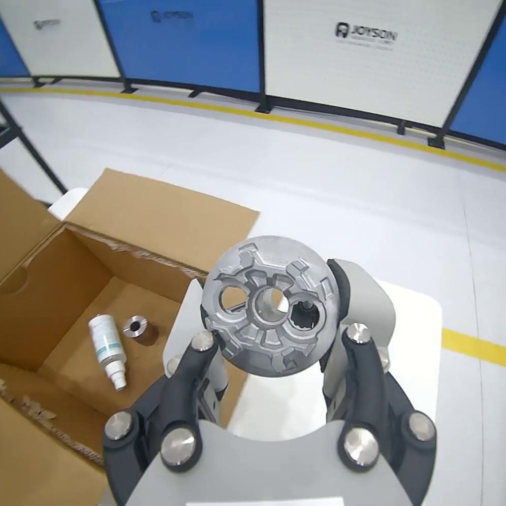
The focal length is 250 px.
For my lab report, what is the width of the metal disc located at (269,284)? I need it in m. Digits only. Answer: 0.057
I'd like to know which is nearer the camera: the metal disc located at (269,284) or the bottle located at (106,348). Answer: metal disc
